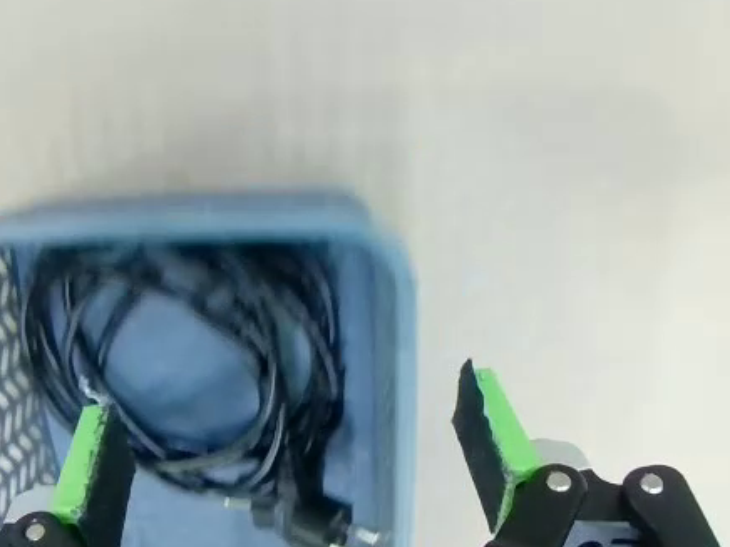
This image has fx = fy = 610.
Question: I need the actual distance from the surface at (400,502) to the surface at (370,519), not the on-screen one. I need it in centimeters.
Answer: approximately 16.3 centimeters

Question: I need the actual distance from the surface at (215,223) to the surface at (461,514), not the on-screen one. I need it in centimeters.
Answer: approximately 26.8 centimeters

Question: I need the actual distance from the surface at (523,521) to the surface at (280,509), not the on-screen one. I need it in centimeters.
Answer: approximately 26.2 centimeters

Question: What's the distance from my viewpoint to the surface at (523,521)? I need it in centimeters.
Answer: approximately 9.1 centimeters

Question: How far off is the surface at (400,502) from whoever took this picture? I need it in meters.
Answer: approximately 0.212 meters

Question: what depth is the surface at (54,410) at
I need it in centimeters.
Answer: approximately 32.9 centimeters

